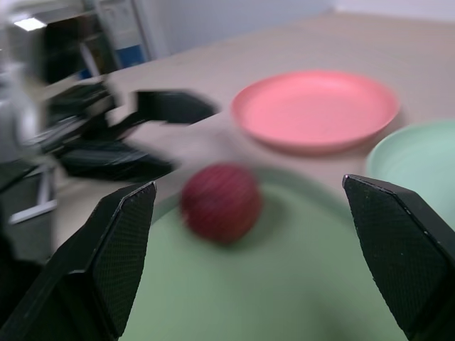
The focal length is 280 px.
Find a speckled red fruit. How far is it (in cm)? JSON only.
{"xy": [222, 200], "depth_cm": 19.0}
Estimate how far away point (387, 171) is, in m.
0.24
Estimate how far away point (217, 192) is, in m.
0.19
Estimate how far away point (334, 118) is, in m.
0.33
